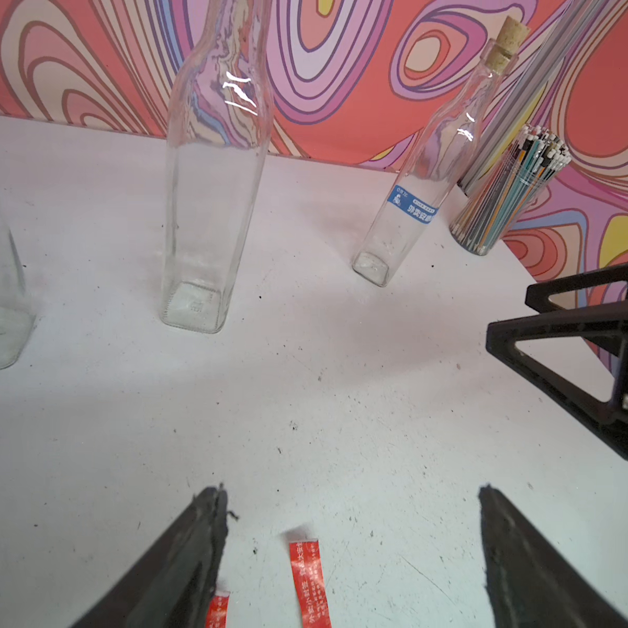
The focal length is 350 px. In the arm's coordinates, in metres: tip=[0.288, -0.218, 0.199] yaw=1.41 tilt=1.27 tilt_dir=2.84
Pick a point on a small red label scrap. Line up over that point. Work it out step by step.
Small red label scrap: at (304, 552)
Spot straight below the gripper: (221, 598)
Gap right in the image ≈ 0.049 m
Gap up in the image ≈ 0.026 m
Image right, in the arm's axes = (cos(yaw), sin(yaw)) = (cos(1.41), sin(1.41)) = (0.160, 0.987)
Image up, in the arm's axes = (-sin(yaw), cos(yaw)) = (-0.987, 0.160)
Move = gap right × image right + gap up × image up = 0.049 × (0.160, 0.987) + 0.026 × (-0.987, 0.160) = (-0.018, 0.053) m
New position = tip + move = (0.288, -0.218) + (-0.018, 0.053) = (0.270, -0.165) m
Distance to move = √((-0.018)² + 0.053²) = 0.056 m
Lined up to begin with (within 0.02 m)? 0.056 ≥ 0.02, so no
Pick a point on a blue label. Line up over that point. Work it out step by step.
Blue label: at (419, 210)
Spot straight below the gripper: (221, 598)
Gap right in the image ≈ 0.111 m
Gap up in the image ≈ 0.301 m
Image right, in the arm's axes = (cos(yaw), sin(yaw)) = (cos(1.41), sin(1.41)) = (0.160, 0.987)
Image up, in the arm's axes = (-sin(yaw), cos(yaw)) = (-0.987, 0.160)
Move = gap right × image right + gap up × image up = 0.111 × (0.160, 0.987) + 0.301 × (-0.987, 0.160) = (-0.279, 0.158) m
New position = tip + move = (0.288, -0.218) + (-0.279, 0.158) = (0.009, -0.060) m
Distance to move = √((-0.279)² + 0.158²) = 0.321 m
Lined up to begin with (within 0.02 m)? 0.321 ≥ 0.02, so no
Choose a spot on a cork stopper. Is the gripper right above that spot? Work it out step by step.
Cork stopper: at (514, 31)
Spot straight below the gripper: (221, 598)
Gap right in the image ≈ 0.105 m
Gap up in the image ≈ 0.321 m
Image right, in the arm's axes = (cos(yaw), sin(yaw)) = (cos(1.41), sin(1.41)) = (0.160, 0.987)
Image up, in the arm's axes = (-sin(yaw), cos(yaw)) = (-0.987, 0.160)
Move = gap right × image right + gap up × image up = 0.105 × (0.160, 0.987) + 0.321 × (-0.987, 0.160) = (-0.300, 0.155) m
New position = tip + move = (0.288, -0.218) + (-0.300, 0.155) = (-0.012, -0.063) m
Distance to move = √((-0.300)² + 0.155²) = 0.338 m
Lined up (within 0.02 m)? 0.338 ≥ 0.02, so no
